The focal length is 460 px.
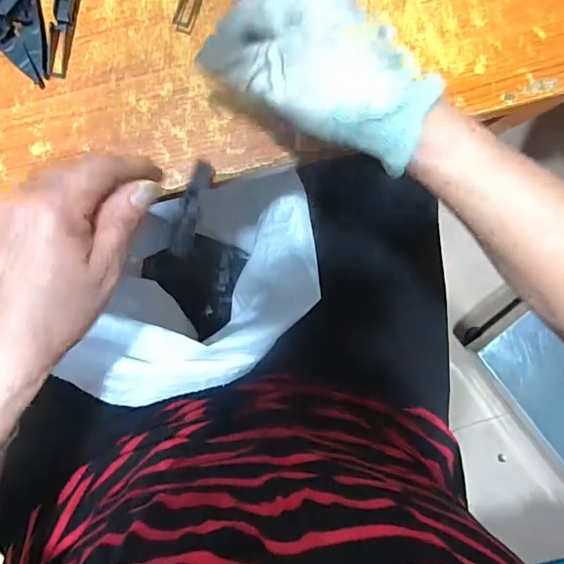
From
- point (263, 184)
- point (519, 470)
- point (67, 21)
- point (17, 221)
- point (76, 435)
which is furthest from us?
point (519, 470)

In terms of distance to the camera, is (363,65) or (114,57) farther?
(114,57)

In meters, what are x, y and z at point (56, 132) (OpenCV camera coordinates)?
(-0.163, -0.108, 0.313)

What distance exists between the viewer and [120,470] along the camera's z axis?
1.284 ft

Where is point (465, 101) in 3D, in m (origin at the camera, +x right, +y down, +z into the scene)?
(0.138, -0.137, 0.340)

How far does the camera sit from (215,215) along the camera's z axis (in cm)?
72.9

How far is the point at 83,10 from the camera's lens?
0.312m

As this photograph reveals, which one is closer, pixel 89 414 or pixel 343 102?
pixel 343 102

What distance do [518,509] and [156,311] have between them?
86.6 cm

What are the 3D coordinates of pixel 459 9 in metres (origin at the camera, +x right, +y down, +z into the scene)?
(0.136, -0.211, 0.340)

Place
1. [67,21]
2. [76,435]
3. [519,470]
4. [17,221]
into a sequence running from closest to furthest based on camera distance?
[17,221] → [67,21] → [76,435] → [519,470]

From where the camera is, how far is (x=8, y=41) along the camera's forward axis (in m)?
0.300

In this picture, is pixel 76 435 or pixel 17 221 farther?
pixel 76 435

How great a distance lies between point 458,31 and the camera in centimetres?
34.1

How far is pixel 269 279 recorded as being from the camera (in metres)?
0.487

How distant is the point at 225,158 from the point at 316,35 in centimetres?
12.1

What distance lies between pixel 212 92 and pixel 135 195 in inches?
4.54

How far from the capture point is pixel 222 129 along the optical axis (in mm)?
325

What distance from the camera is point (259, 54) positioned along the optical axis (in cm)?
23.9

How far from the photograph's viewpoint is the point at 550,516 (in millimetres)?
982

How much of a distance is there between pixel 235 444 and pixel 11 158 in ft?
0.892

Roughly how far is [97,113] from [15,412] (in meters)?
0.207

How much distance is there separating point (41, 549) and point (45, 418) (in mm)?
100
